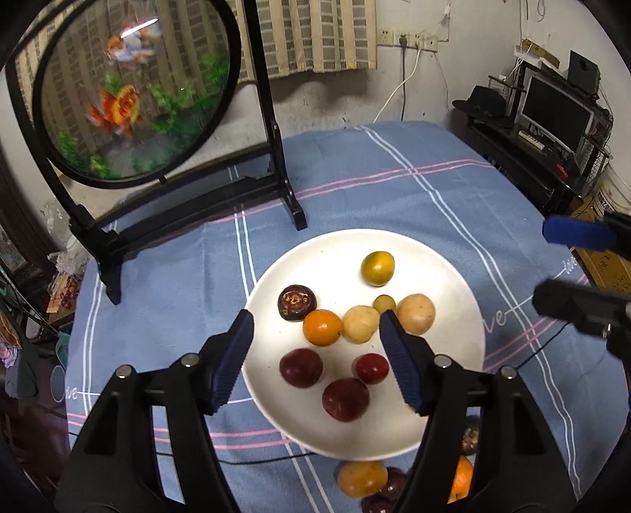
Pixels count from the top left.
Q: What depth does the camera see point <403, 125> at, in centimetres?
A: 50.8 centimetres
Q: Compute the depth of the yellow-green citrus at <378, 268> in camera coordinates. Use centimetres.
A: 25.5 centimetres
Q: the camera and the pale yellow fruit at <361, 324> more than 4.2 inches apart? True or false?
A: True
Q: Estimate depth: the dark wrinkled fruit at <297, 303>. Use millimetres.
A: 248 millimetres
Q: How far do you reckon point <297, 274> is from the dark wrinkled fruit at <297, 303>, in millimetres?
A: 42 millimetres
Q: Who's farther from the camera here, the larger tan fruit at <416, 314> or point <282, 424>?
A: The larger tan fruit at <416, 314>
